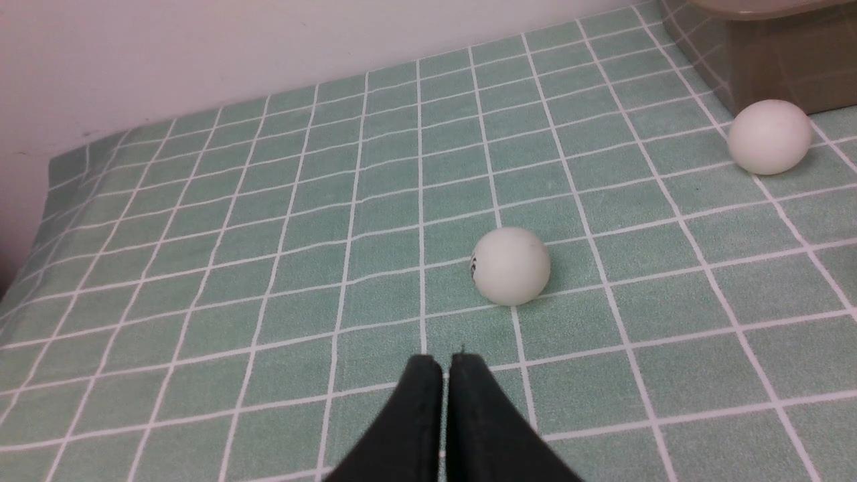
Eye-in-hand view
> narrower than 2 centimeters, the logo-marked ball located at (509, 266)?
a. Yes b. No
b. No
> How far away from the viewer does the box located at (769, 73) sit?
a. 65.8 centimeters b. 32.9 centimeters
b. 32.9 centimeters
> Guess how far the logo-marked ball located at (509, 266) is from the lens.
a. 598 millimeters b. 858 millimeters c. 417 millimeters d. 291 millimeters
d. 291 millimeters
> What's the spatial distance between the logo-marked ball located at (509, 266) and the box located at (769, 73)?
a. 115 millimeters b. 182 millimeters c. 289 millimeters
b. 182 millimeters
